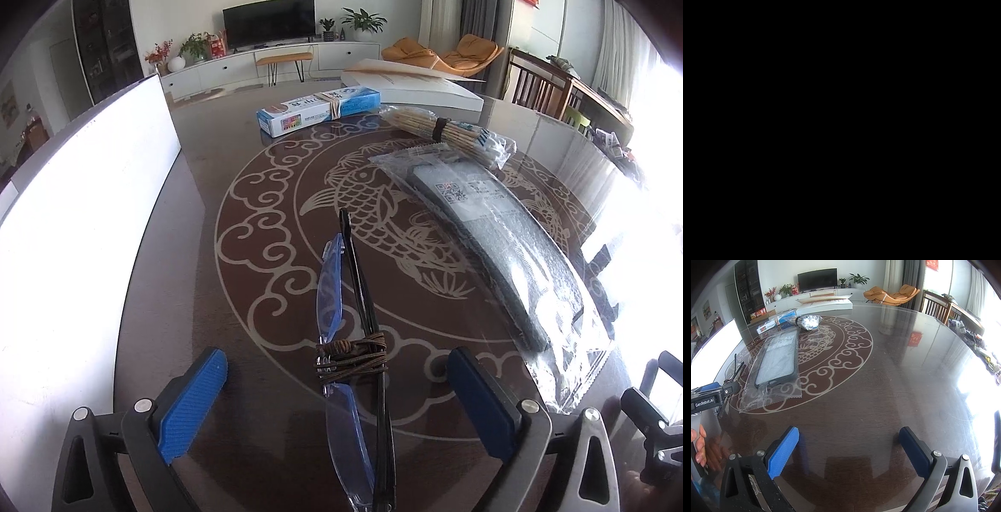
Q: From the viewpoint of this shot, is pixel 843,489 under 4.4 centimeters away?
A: nope
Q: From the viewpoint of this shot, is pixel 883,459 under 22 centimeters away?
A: yep
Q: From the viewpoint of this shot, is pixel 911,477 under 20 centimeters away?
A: yep
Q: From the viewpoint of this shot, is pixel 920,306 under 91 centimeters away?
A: nope
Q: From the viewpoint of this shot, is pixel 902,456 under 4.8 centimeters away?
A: nope
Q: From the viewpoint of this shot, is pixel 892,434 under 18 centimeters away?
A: yep
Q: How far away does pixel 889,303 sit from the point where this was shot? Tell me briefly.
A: About 148.7 centimeters.
